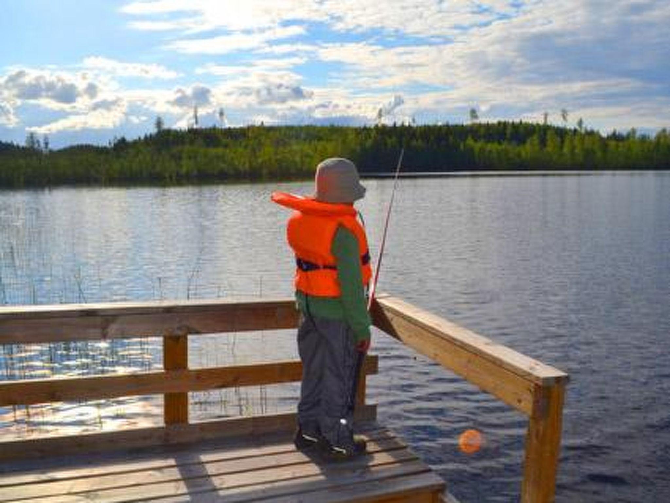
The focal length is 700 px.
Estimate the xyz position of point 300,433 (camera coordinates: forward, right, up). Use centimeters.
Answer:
(454, -23, -118)

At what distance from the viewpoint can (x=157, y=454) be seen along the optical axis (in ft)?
14.6

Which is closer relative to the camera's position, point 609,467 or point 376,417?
point 376,417

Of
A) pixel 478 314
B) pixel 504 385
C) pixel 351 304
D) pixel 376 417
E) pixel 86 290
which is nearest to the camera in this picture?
pixel 504 385

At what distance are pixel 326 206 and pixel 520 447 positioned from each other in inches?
224

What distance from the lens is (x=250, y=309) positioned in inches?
187

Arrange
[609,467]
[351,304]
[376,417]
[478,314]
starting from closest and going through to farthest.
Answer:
[351,304], [376,417], [609,467], [478,314]

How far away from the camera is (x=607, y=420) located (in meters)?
9.47

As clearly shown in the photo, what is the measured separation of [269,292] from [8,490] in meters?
14.0

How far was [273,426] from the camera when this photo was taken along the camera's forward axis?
483 centimetres

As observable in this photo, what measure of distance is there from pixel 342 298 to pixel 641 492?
531 cm

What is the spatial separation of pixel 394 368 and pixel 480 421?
2.56 m

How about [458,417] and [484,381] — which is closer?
[484,381]

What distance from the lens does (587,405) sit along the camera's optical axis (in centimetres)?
998

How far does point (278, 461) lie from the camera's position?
4348 millimetres

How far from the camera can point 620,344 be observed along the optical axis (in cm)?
1310

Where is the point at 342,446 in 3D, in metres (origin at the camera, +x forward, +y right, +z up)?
(4.34, 0.05, -1.21)

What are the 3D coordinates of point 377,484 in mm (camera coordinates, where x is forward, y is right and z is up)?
(4012, 241, -1337)

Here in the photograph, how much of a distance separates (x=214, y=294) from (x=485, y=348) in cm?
1465

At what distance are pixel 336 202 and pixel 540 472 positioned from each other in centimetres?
189

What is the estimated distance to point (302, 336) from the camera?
175 inches

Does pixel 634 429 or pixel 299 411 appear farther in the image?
pixel 634 429

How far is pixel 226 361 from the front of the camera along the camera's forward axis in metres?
12.1
